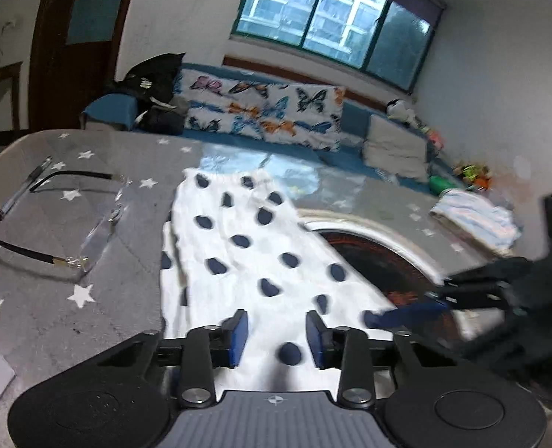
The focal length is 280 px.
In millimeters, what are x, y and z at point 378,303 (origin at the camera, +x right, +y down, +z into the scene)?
(92, 70, 226)

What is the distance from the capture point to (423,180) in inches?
76.45

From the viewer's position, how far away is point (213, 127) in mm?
1490

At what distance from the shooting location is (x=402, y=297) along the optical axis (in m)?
0.276

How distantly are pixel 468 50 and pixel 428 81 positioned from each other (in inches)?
26.20

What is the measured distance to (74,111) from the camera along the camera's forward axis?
1696mm

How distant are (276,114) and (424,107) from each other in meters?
1.838

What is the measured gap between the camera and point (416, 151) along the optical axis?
2.001 m

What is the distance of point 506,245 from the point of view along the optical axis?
427mm

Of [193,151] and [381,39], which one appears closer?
[193,151]

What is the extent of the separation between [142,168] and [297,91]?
1.600m

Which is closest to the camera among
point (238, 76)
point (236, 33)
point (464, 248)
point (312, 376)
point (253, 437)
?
point (253, 437)

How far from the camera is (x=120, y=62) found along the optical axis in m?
1.498

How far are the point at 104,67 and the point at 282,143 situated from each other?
5.040 ft

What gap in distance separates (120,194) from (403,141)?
214.7 cm

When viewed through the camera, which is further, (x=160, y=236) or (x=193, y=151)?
(x=193, y=151)

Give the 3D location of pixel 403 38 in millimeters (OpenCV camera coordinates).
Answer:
(1356, -2044, 2254)

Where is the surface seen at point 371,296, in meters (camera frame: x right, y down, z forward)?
(0.085, 0.064, 0.231)

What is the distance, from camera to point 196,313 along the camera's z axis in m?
0.174

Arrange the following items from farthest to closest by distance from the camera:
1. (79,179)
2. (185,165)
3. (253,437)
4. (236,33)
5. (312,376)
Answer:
(236,33) → (185,165) → (79,179) → (312,376) → (253,437)

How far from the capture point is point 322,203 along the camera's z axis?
393 millimetres

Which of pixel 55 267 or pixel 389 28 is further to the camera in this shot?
pixel 389 28

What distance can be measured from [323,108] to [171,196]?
1.696 meters
